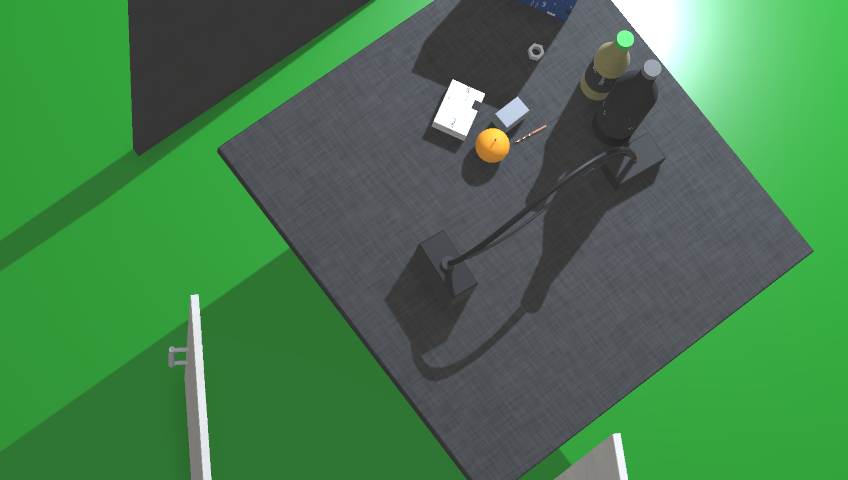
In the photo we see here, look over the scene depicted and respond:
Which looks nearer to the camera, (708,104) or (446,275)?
(446,275)

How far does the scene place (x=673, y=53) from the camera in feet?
14.134

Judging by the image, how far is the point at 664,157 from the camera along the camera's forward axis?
11.591 ft

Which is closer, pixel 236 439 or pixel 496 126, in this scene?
pixel 496 126

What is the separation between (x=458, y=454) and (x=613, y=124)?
63.4 centimetres

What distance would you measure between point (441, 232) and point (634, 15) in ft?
3.656

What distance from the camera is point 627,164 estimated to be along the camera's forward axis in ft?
11.550

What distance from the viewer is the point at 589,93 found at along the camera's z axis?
11.711ft

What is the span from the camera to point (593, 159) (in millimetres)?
3322

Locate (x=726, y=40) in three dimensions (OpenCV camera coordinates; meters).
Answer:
(0.658, -0.434, 4.332)

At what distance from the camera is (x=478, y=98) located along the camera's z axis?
3.531 metres

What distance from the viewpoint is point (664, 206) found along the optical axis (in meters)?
3.551

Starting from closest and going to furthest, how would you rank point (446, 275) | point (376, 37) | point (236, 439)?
point (446, 275), point (236, 439), point (376, 37)

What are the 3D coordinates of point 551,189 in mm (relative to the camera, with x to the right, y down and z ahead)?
(211, -83, 3295)

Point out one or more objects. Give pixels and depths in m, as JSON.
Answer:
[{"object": "block", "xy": [510, 115], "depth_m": 3.516}, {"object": "bottle", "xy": [627, 104], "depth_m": 3.383}]

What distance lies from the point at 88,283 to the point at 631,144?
1176mm

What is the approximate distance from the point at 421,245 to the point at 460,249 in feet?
0.361

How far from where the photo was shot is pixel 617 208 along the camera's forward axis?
3539 mm
